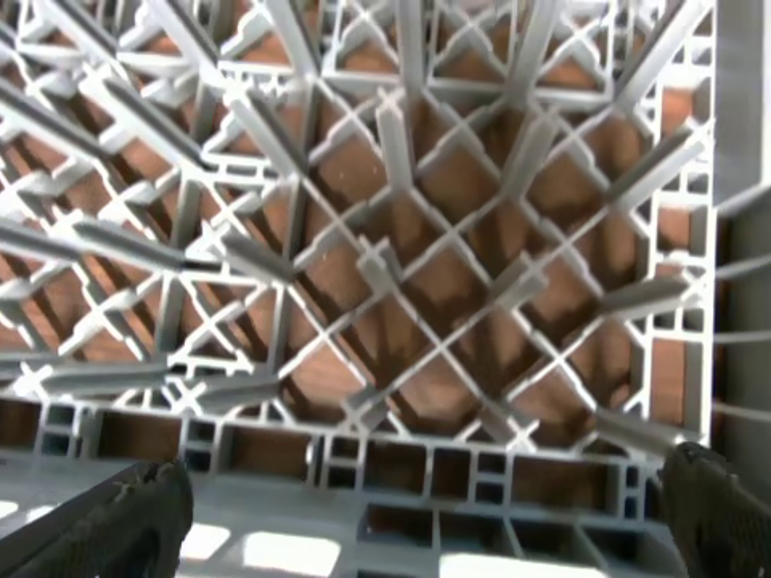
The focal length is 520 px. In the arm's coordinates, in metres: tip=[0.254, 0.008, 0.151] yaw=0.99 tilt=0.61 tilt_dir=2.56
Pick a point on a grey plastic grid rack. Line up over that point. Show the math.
Grey plastic grid rack: at (8, 56)
Spot straight below the gripper: (418, 410)
Offset right in the picture ≈ -0.219 m
Offset up in the picture ≈ 0.182 m
Picture right, in the arm's axes = (cos(yaw), sin(yaw)) = (cos(0.99), sin(0.99)) = (0.549, 0.836)
Picture up, in the arm's axes = (-sin(yaw), cos(yaw)) = (-0.836, 0.549)
Move = offset right · picture right + offset up · picture up = -0.219 · (0.549, 0.836) + 0.182 · (-0.836, 0.549) = (-0.272, -0.083) m
New position = tip + move = (0.254, 0.008) + (-0.272, -0.083) = (-0.018, -0.075) m
Length of the move = √((-0.272)² + (-0.083)²) = 0.284 m
Already lined up (within 0.02 m)? 0.284 ≥ 0.02, so no
